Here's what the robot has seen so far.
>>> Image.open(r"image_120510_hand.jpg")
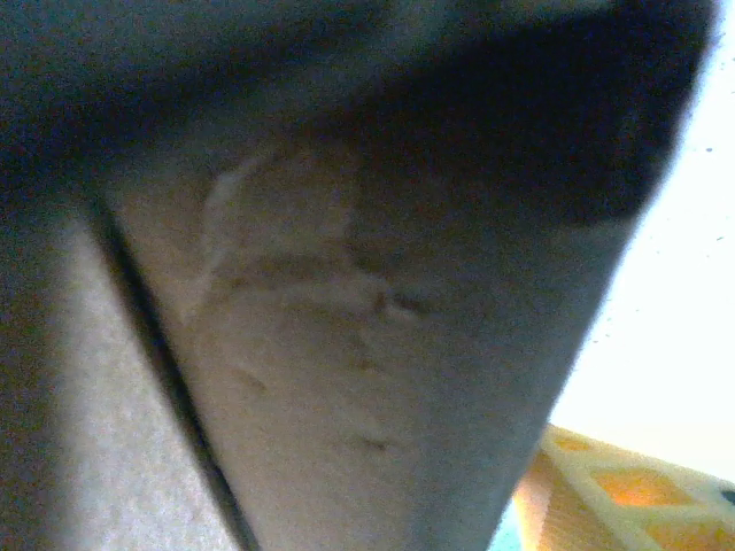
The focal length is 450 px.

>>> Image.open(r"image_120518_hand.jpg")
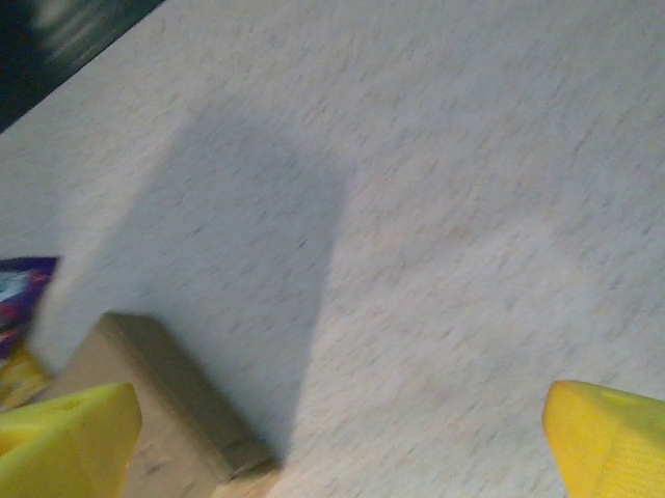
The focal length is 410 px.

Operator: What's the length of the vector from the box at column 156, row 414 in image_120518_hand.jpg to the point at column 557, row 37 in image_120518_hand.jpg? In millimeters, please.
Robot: About 373 millimetres
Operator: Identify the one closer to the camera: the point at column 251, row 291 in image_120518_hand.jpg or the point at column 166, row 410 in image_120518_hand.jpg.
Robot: The point at column 166, row 410 in image_120518_hand.jpg
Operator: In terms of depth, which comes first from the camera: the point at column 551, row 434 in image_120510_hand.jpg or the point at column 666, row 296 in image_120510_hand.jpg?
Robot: The point at column 551, row 434 in image_120510_hand.jpg
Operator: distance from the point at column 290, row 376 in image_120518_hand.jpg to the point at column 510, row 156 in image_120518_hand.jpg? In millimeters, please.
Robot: About 216 millimetres
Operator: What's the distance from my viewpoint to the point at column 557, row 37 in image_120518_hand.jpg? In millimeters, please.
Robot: About 279 millimetres
